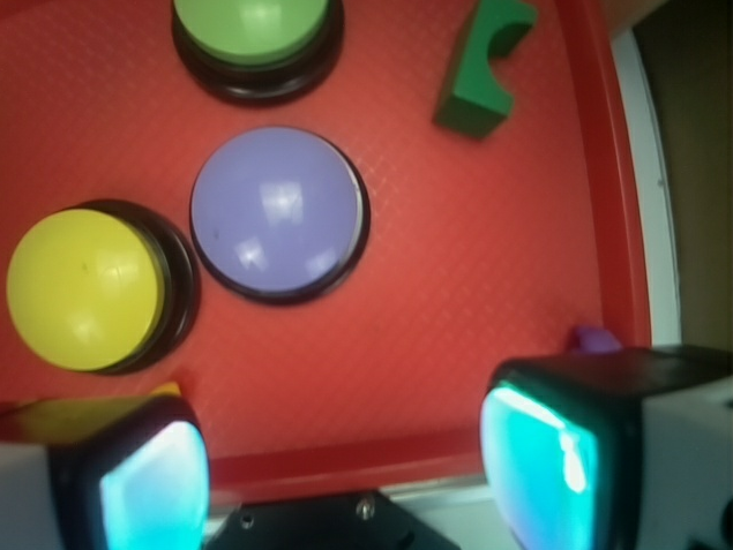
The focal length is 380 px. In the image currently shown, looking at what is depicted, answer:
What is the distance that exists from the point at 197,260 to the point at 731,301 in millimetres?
285

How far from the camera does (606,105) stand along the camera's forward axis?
19.6cm

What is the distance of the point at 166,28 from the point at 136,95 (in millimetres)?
39

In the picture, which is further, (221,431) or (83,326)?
(221,431)

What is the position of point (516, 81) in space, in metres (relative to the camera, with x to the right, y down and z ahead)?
(0.082, -0.106, 0.207)

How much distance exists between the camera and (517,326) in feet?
0.680

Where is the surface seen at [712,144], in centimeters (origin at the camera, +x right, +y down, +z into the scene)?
(18.8, -7.1, 19.3)

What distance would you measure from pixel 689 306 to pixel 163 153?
311mm

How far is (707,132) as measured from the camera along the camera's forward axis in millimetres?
194

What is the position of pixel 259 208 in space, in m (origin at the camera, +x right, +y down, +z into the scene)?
(-0.045, -0.028, 0.157)

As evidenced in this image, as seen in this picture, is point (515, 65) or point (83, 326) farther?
point (515, 65)

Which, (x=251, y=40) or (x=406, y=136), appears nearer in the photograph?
(x=251, y=40)

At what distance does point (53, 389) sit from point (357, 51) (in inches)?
9.37

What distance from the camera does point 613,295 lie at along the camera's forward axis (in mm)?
206

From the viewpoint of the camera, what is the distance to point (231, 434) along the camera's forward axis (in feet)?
0.620

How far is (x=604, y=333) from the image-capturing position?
7.80 inches

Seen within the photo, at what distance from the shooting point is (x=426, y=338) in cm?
20.1

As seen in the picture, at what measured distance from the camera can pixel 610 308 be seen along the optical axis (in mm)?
208

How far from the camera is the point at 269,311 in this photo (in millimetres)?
192

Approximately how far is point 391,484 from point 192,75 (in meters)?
0.232
